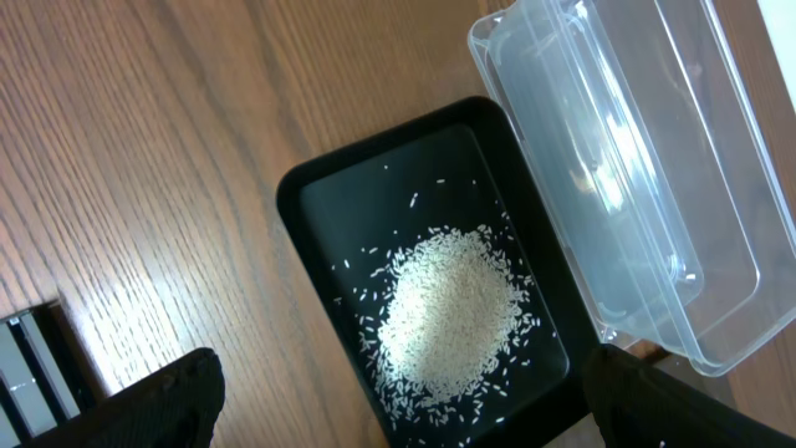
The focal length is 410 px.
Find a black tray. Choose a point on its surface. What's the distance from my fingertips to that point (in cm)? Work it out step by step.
Where the fingertips would meet: at (397, 368), depth ≈ 9.5 cm
Black tray: at (343, 197), depth ≈ 31.1 cm
Forward = object depth − fingertip depth = 31.1 − 9.5 = 21.6 cm
Right of the fingertips ≈ -4.3 cm
Down from the fingertips ≈ -5.5 cm
Straight-line distance = √(forward² + right² + down²) = √(21.6² + (-4.3)² + (-5.5)²) = 22.7 cm
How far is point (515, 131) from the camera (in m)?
0.35
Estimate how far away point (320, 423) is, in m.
0.30
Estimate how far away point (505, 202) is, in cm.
34.6
